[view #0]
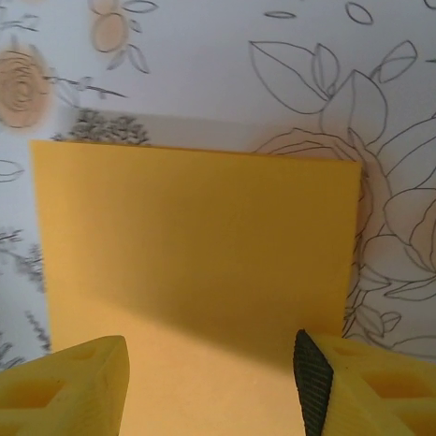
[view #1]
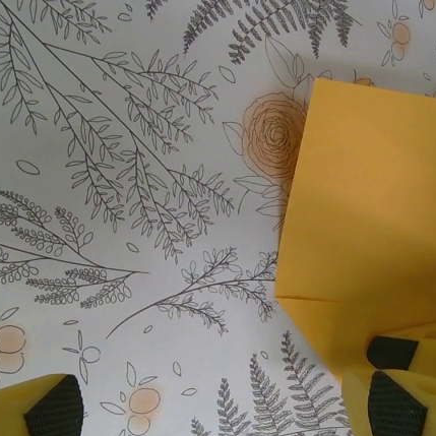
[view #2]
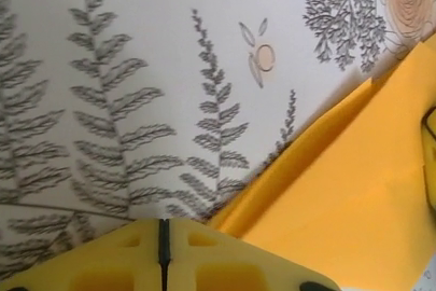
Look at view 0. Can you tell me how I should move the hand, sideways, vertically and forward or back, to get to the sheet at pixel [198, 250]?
The fingertips will meet the sheet at pixel [198, 250] after a gripper-frame move of 0.004 m left, 0.016 m up and 0.023 m forward.
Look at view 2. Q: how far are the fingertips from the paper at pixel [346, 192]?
Measured from the fingertips, the paper at pixel [346, 192] is 0.078 m away.
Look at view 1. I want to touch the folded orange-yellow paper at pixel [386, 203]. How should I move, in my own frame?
For the tool tip to get to the folded orange-yellow paper at pixel [386, 203], move it 0.074 m right, 0.011 m up and 0.098 m forward.
